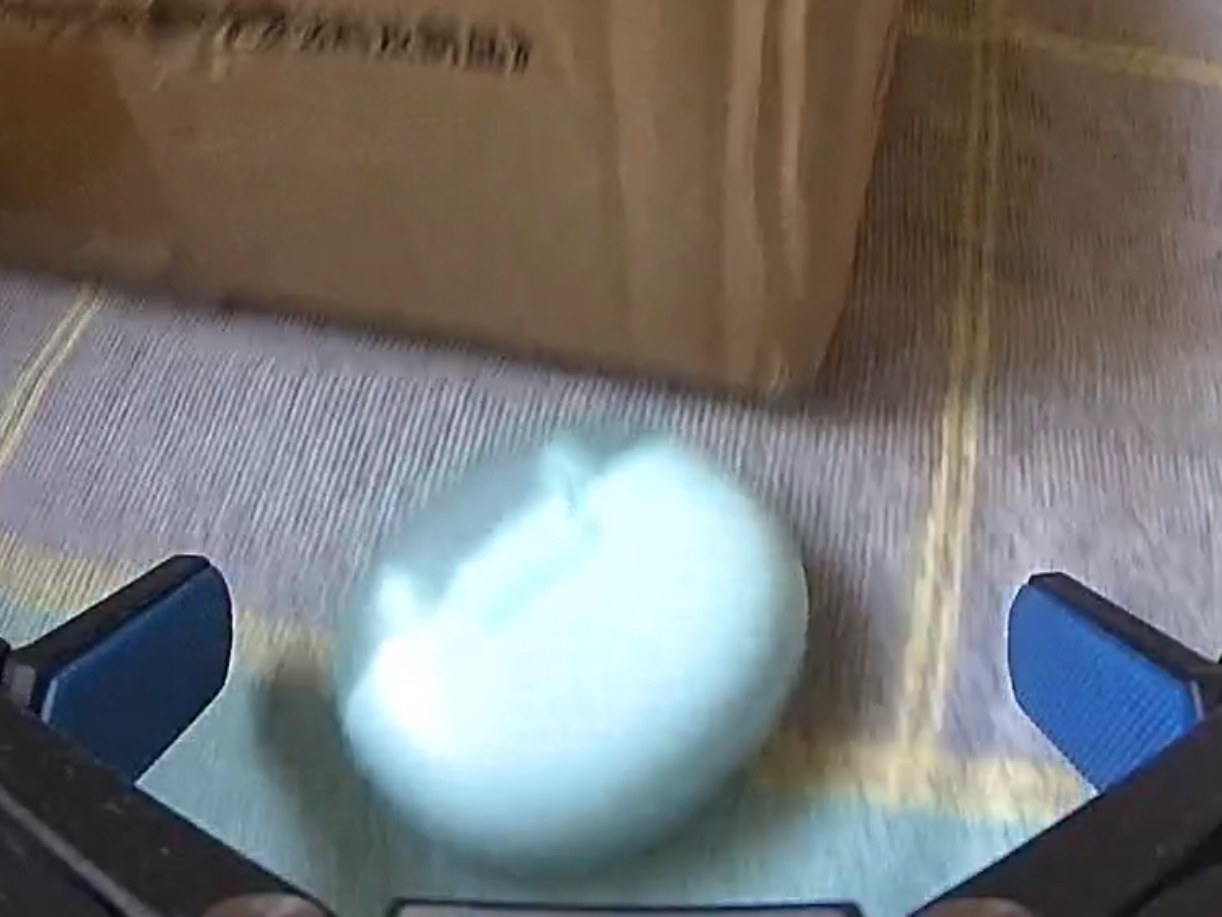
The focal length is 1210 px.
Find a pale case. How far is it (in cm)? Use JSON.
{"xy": [577, 652], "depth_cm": 13.2}
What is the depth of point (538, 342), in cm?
17.5
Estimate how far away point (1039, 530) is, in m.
0.162
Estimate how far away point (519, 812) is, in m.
0.125
